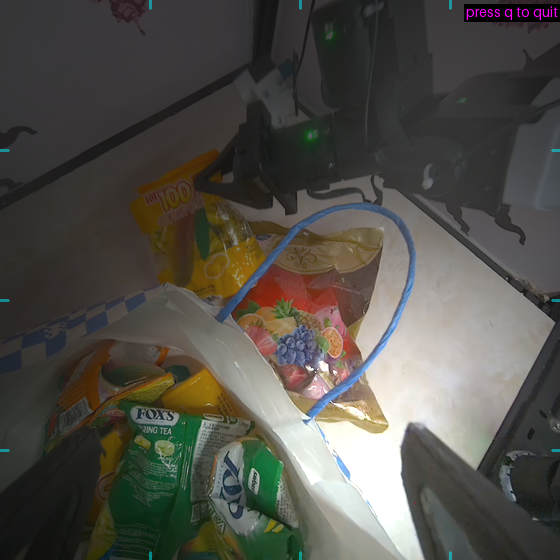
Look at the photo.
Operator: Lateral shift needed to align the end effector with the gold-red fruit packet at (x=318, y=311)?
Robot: Right by 9.3 cm
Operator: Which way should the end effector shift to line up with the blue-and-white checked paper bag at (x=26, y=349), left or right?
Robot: Left
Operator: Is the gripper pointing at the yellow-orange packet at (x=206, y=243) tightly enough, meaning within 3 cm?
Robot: Nope
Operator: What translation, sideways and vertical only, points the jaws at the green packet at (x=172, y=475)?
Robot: Left by 6.4 cm; down by 19.1 cm
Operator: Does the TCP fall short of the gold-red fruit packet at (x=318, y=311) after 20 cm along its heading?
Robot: Yep
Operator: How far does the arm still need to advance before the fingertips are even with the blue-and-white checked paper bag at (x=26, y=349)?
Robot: 7.9 cm
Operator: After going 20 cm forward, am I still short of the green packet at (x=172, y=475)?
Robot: Nope
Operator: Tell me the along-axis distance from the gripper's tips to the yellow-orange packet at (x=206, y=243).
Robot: 26.5 cm
